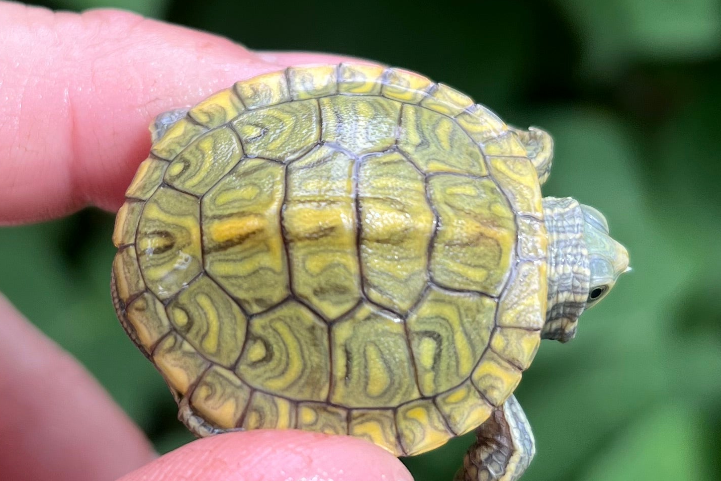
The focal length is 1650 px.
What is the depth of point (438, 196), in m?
0.112
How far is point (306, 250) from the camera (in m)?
0.109
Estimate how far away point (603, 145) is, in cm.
15.1
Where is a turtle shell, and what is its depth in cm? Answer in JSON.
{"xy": [336, 255], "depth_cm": 10.8}
